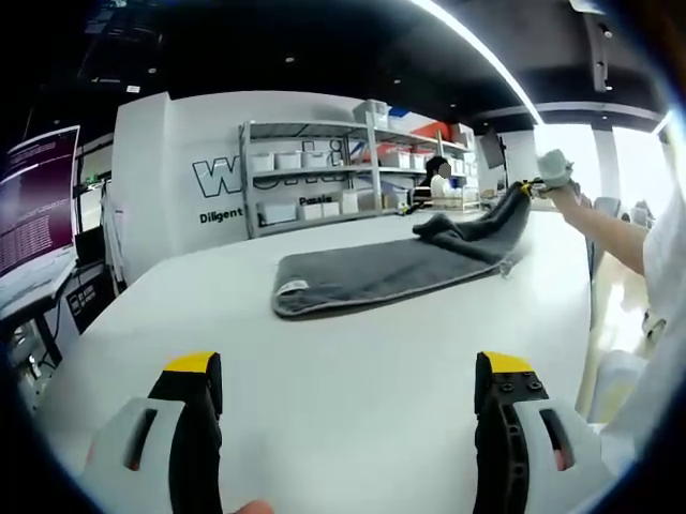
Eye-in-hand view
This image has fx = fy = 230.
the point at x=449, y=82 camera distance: 268.3 cm.
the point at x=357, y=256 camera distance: 48.7 cm.
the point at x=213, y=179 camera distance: 222.5 cm.
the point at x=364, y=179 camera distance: 326.5 cm.
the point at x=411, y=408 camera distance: 12.0 cm.
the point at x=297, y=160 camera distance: 234.2 cm.
